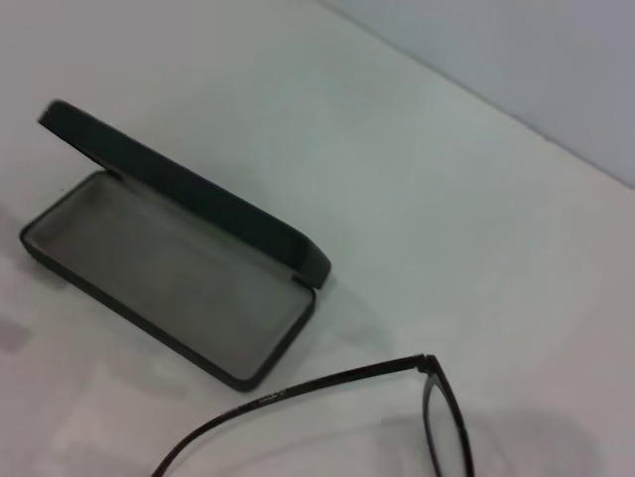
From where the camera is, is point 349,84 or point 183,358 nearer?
point 183,358

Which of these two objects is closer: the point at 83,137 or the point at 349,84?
the point at 83,137

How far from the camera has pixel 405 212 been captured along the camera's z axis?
371mm

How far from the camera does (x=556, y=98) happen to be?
0.383 metres

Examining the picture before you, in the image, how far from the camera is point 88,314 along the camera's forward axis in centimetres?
31.3

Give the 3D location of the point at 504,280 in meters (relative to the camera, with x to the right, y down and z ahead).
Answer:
(0.105, 0.024, 0.350)

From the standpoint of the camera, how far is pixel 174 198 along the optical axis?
26.5 cm

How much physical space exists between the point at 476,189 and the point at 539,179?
44mm

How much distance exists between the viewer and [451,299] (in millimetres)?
340

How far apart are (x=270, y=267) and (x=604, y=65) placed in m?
0.224

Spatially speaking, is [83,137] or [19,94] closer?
[83,137]

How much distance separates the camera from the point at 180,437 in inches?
11.21

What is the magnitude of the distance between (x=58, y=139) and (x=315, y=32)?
200mm

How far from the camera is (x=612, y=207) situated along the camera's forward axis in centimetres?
38.5

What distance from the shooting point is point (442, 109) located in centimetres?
42.0

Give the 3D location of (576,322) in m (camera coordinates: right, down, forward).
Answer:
(0.141, 0.046, 0.338)

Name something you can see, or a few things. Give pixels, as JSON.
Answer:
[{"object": "black glasses case", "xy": [168, 274]}]

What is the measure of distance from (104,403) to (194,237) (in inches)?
3.96
